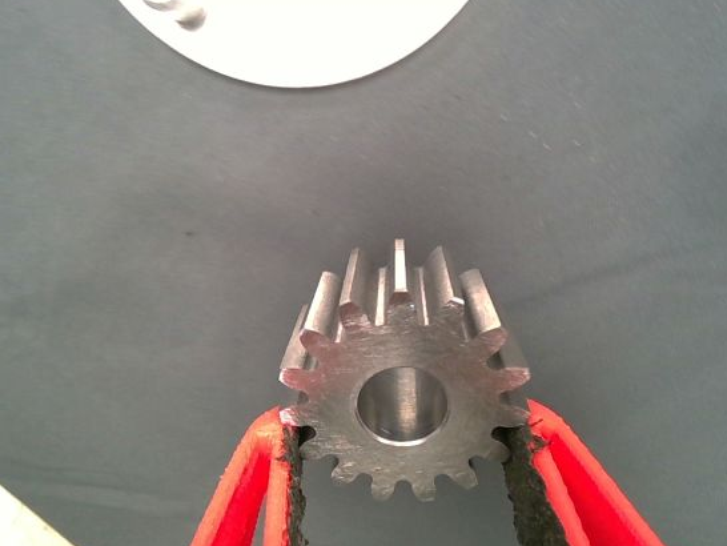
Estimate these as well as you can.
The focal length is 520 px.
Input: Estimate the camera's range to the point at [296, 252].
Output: 184 millimeters.
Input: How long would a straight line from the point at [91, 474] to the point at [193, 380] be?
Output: 69 millimeters.
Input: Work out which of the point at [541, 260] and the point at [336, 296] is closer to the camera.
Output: The point at [336, 296].
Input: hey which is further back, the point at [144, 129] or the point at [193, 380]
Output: The point at [193, 380].
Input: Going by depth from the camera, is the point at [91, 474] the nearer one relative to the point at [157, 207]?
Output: No.
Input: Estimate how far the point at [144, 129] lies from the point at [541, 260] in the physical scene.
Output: 145 millimeters.
